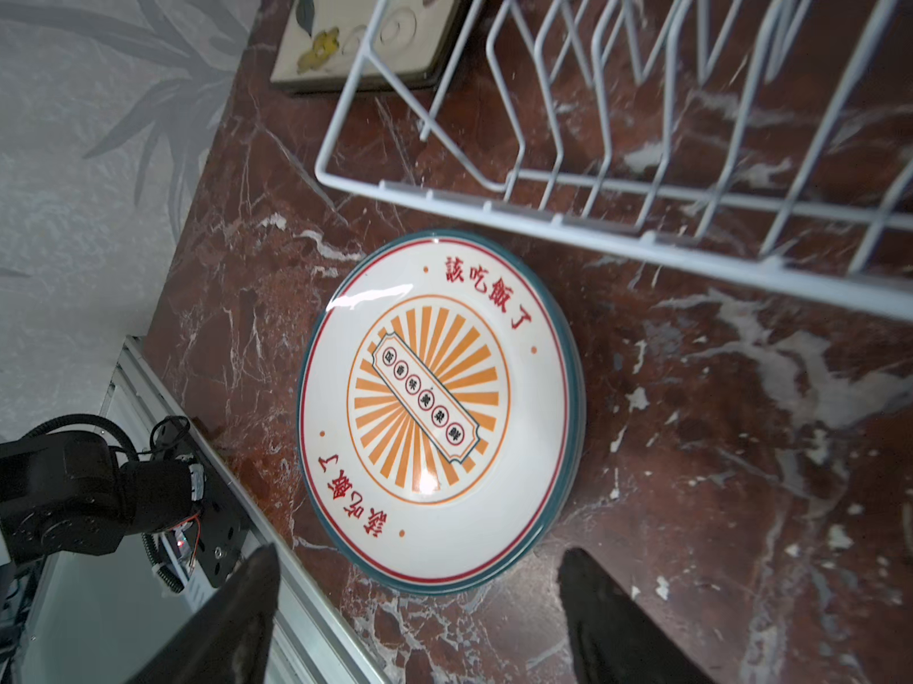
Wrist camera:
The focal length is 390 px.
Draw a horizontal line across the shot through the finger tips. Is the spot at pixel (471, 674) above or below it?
below

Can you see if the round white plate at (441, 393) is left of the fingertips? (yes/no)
no

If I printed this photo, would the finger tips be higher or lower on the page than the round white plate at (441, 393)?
lower

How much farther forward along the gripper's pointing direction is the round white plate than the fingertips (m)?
0.144

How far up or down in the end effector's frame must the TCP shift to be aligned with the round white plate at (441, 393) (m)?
0.048 down

